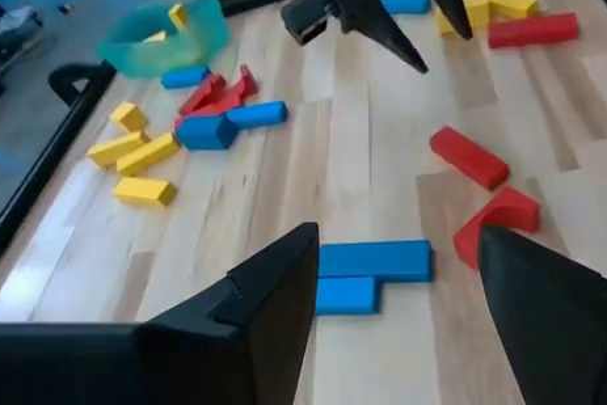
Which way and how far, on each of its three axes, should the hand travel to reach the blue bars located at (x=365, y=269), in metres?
0.008 meters left, 0.124 meters down, 0.183 meters forward
